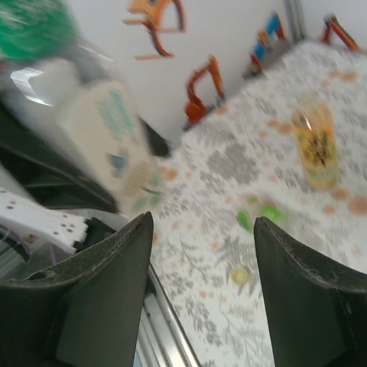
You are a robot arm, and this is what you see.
The amber bottle at (316,146) sits 38 cm from the gripper's fingertips.
